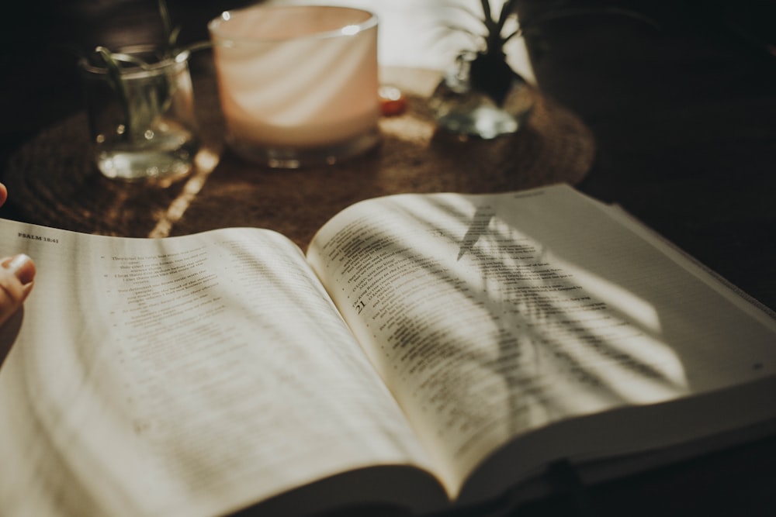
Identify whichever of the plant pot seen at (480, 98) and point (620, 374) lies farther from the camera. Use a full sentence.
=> For the plant pot seen at (480, 98) versus point (620, 374), the deeper object is the plant pot seen at (480, 98).
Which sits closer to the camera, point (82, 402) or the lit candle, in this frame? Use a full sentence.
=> Point (82, 402) and the lit candle differ in depth, and the closer of them is point (82, 402).
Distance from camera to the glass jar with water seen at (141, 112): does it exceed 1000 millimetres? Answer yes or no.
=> No.
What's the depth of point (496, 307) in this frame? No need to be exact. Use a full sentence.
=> In camera coordinates, point (496, 307) has a depth of 414 millimetres.
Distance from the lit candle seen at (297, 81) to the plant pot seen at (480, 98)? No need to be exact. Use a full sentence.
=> The segment joining the plant pot seen at (480, 98) and the lit candle seen at (297, 81) has a length of 139 millimetres.
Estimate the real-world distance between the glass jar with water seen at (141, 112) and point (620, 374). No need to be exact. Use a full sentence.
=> The glass jar with water seen at (141, 112) and point (620, 374) are 325 millimetres apart.
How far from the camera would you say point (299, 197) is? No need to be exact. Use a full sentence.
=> Along the camera's viewing axis, point (299, 197) is 547 millimetres out.
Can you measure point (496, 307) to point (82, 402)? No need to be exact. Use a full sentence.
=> Between point (496, 307) and point (82, 402), the distance is 183 millimetres.
